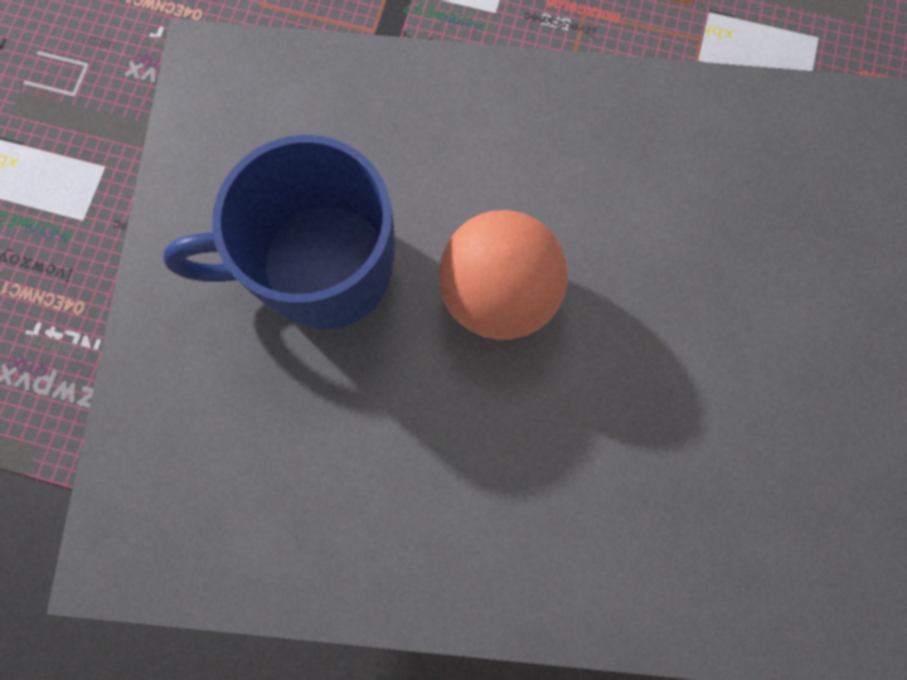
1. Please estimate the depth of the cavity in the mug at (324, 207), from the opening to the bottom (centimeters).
roughly 7 cm
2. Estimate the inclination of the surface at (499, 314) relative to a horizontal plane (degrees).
roughly 53 degrees
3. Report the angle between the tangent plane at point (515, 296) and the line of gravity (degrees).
roughly 53 degrees
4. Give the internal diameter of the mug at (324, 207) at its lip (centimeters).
roughly 8 cm
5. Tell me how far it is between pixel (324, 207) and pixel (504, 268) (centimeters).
roughly 13 cm
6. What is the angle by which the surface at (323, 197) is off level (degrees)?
roughly 82 degrees
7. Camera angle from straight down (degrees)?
roughly 13 degrees
